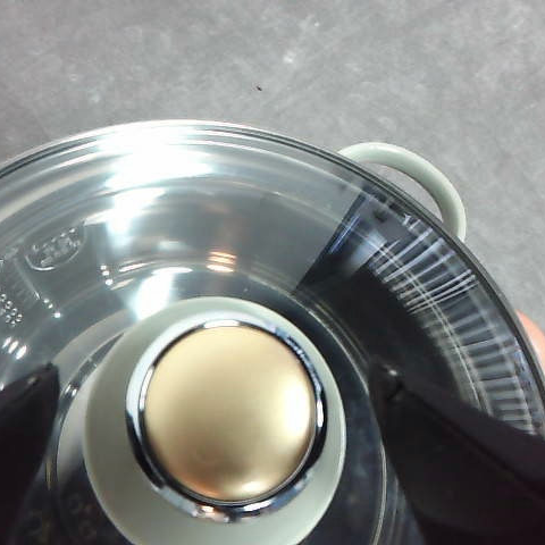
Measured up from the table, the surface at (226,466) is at 7.6 inches.
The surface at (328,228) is 4.6 inches above the table.
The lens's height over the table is 12.3 inches.
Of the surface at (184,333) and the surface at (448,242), the surface at (184,333) is higher.
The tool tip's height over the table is 7.1 inches.
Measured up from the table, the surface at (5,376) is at 3.7 inches.
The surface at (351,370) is 2.8 inches above the table.
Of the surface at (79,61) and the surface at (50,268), the surface at (50,268) is higher.
